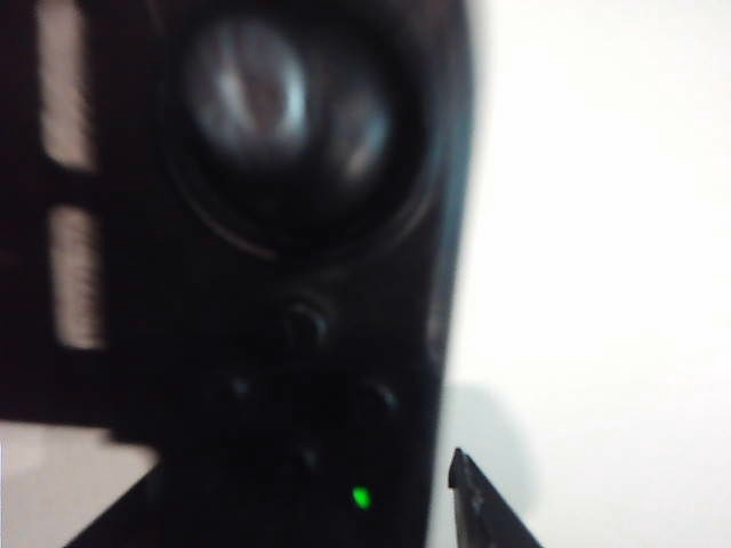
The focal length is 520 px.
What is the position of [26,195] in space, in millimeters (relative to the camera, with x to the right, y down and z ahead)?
(-66, -15, 100)

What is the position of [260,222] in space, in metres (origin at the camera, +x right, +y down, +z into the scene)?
(-0.021, -0.010, 0.099)

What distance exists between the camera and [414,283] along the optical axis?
0.10 metres

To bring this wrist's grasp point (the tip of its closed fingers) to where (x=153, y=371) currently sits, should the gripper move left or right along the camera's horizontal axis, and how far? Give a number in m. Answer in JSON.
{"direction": "left", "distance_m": 0.037}

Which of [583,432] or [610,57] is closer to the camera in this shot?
[610,57]

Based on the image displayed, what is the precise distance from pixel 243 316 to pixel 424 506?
0.196 ft

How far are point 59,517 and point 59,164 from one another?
3.41 inches

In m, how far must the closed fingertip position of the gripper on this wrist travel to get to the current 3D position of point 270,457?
0.03

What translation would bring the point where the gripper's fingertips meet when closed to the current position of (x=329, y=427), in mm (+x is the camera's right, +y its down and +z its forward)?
(0, -4, 17)

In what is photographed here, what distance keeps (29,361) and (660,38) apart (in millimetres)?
136

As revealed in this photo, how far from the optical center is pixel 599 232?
0.10 metres

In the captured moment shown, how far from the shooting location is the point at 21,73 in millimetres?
93

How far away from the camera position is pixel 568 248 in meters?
0.10

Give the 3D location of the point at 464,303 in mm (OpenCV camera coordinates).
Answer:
(18, 6, 102)

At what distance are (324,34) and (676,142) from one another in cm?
6.3

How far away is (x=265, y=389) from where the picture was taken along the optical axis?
0.361ft

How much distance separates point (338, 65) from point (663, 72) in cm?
5.4

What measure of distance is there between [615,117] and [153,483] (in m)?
0.10

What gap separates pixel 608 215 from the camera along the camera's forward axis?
9.5 centimetres

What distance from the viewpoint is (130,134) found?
0.10m

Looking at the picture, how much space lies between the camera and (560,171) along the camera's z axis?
0.09 meters

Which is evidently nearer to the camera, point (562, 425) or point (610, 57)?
point (610, 57)

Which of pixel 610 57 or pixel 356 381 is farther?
pixel 356 381

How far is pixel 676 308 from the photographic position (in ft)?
0.33
